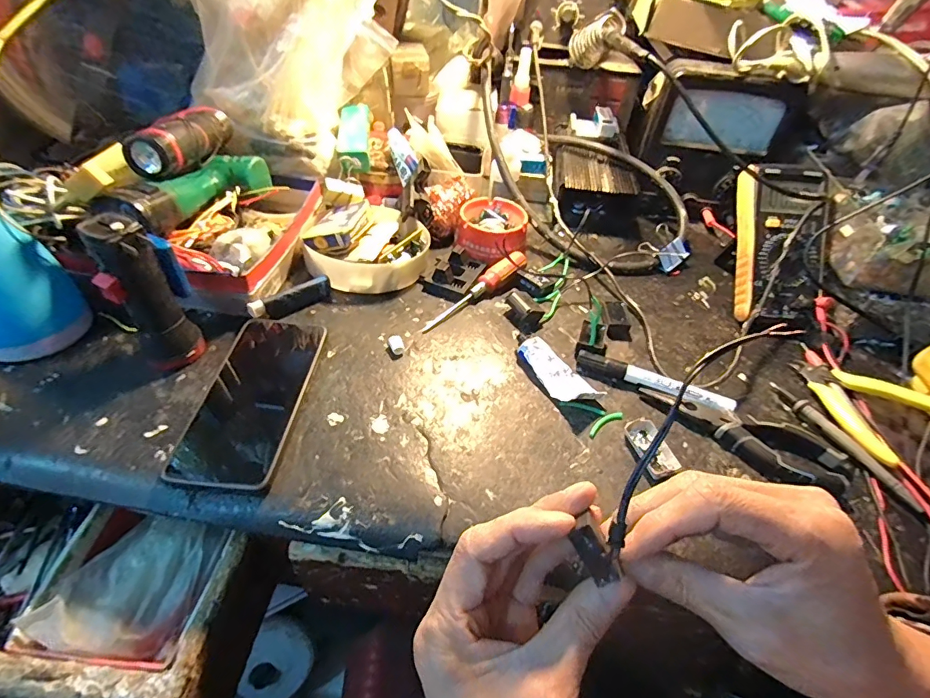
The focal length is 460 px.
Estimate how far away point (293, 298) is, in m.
0.43
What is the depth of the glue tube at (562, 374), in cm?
40.8
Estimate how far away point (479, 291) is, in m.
0.47
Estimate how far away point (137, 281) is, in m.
0.34
